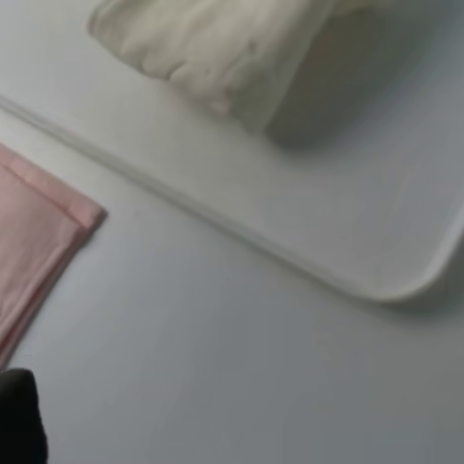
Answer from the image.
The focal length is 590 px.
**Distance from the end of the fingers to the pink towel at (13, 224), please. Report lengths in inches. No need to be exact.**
~11 inches

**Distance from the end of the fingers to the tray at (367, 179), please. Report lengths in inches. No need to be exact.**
~8 inches

